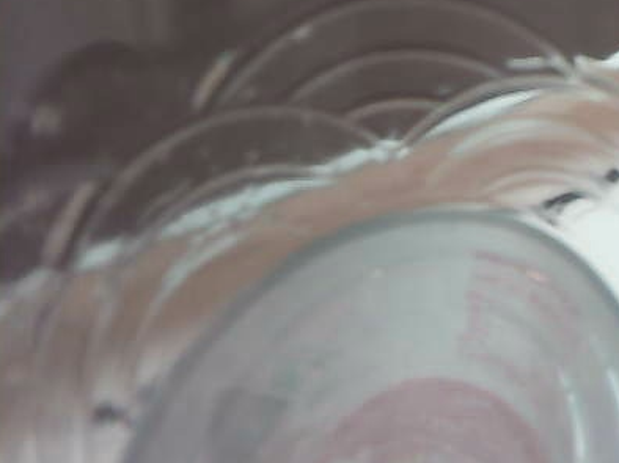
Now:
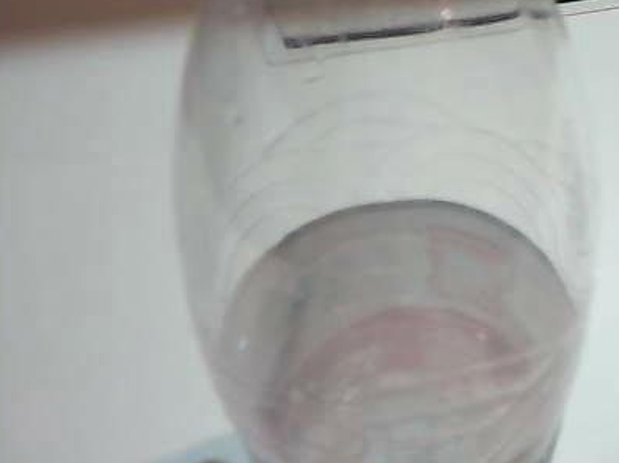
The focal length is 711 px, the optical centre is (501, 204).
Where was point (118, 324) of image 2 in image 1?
out of view
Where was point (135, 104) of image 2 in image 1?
out of view
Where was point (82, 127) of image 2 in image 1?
out of view
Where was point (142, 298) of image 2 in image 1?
out of view
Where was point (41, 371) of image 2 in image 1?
out of view
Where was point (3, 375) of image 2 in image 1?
out of view
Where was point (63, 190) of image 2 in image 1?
out of view
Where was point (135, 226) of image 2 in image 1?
out of view
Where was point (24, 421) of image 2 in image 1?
out of view
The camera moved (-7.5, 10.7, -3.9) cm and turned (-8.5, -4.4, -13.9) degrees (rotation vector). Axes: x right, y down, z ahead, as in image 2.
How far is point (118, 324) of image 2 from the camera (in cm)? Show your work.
Same point in image 1: out of view, so can't triangulate
Depth by eye ~ 27.7 cm
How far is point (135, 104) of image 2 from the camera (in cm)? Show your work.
Same point in image 1: out of view, so can't triangulate
Depth by eye ~ 37.1 cm
